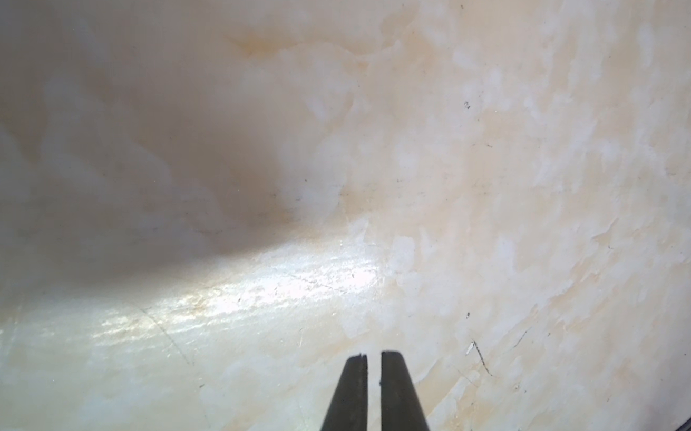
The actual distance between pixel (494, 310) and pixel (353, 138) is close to 126 millimeters.
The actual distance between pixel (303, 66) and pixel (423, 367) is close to 142 millimeters.
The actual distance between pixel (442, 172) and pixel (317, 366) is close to 89 millimeters.
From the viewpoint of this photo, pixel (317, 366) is 147 millimeters away.
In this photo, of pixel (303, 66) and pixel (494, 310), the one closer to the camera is pixel (303, 66).
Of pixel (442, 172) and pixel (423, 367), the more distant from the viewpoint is pixel (423, 367).
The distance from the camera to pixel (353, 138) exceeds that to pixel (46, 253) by 26 millimeters.
